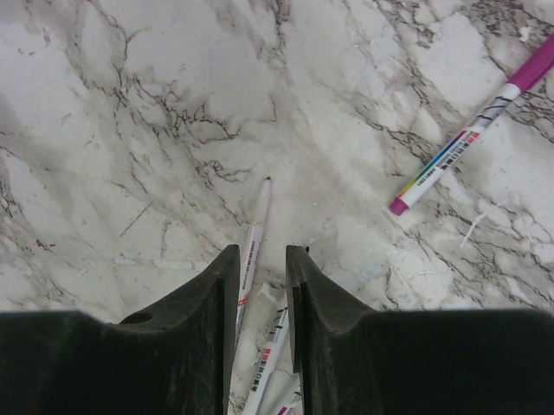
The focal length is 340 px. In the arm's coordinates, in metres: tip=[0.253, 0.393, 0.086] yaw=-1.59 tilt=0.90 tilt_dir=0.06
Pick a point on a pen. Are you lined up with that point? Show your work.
Pen: pixel (539, 64)
Spot straight below the gripper: (275, 239)
Error right in the image ≈ 0.154 m
Error up in the image ≈ 0.102 m
Image right, in the arm's axes = (cos(yaw), sin(yaw)) = (cos(-1.59), sin(-1.59)) = (-0.019, -1.000)
Image up, in the arm's axes = (-sin(yaw), cos(yaw)) = (1.000, -0.019)
Move = error right · image right + error up · image up = 0.154 · (-0.019, -1.000) + 0.102 · (1.000, -0.019) = (0.099, -0.156) m
New position = tip + move = (0.253, 0.393) + (0.099, -0.156) = (0.352, 0.237) m
Distance to move = √(0.099² + (-0.156)²) = 0.185 m
Lined up (within 0.02 m)? 0.185 ≥ 0.02, so no
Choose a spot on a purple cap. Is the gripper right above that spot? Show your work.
Purple cap: pixel (396, 207)
Spot straight below the gripper: (275, 239)
Error right in the image ≈ 0.074 m
Error up in the image ≈ 0.020 m
Image right, in the arm's axes = (cos(yaw), sin(yaw)) = (cos(-1.59), sin(-1.59)) = (-0.019, -1.000)
Image up, in the arm's axes = (-sin(yaw), cos(yaw)) = (1.000, -0.019)
Move = error right · image right + error up · image up = 0.074 · (-0.019, -1.000) + 0.020 · (1.000, -0.019) = (0.019, -0.074) m
New position = tip + move = (0.253, 0.393) + (0.019, -0.074) = (0.272, 0.319) m
Distance to move = √(0.019² + (-0.074)²) = 0.076 m
Lined up (within 0.02 m)? 0.076 ≥ 0.02, so no
